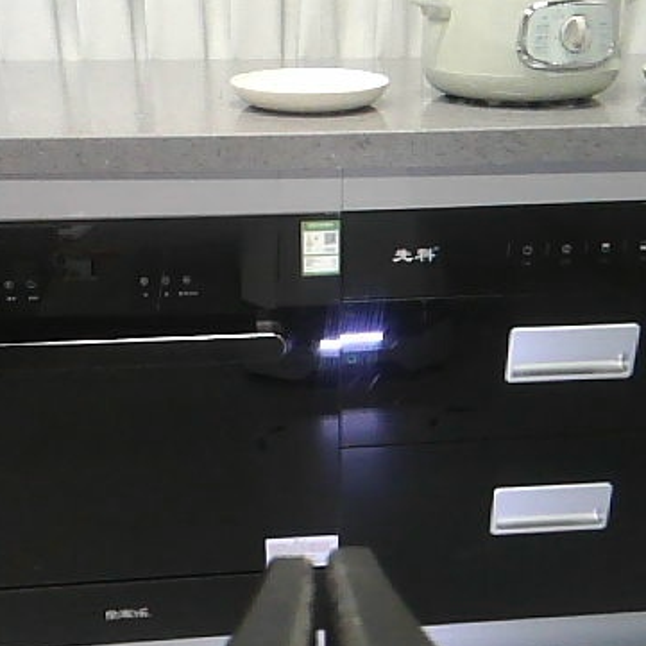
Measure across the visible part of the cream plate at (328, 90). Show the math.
Actual span ≈ 17.4 cm
Edge pixels: (235, 90), (383, 90)
Apparent span = 383 - 235 = 148 px
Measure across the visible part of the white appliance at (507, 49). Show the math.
Actual span ≈ 22.8 cm
Edge pixels: (423, 49), (616, 49)
Apparent span = 616 - 423 = 193 px
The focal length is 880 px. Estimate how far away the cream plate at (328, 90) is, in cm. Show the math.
Distance from the camera = focal length × actual span / apparent span = 880 × 17.4 / 148 = 103.5 cm
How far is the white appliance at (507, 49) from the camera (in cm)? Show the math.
Distance from the camera = focal length × actual span / apparent span = 880 × 22.8 / 193 = 104.0 cm
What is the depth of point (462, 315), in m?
1.07
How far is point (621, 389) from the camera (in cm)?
113.4
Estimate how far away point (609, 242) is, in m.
1.04
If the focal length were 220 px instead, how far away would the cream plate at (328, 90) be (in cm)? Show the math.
Distance from the camera = focal length × actual span / apparent span = 220 × 17.4 / 148 = 25.9 cm
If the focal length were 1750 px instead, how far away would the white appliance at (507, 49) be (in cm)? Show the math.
Distance from the camera = focal length × actual span / apparent span = 1750 × 22.8 / 193 = 206.7 cm
